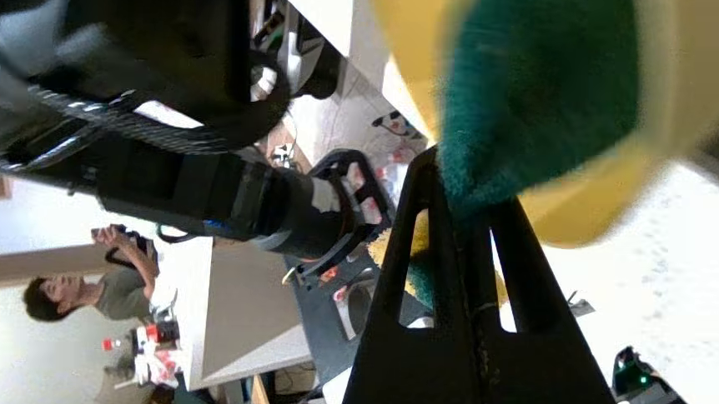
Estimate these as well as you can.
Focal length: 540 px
The 3D distance between the point at (651, 324) and the point at (49, 297) comes to 330.4 centimeters.
Relative to the point at (651, 324), the point at (198, 359) is further back by 140.7 centimeters.
The extra depth of the point at (49, 297) over the point at (192, 225) is 254.2 centimeters.
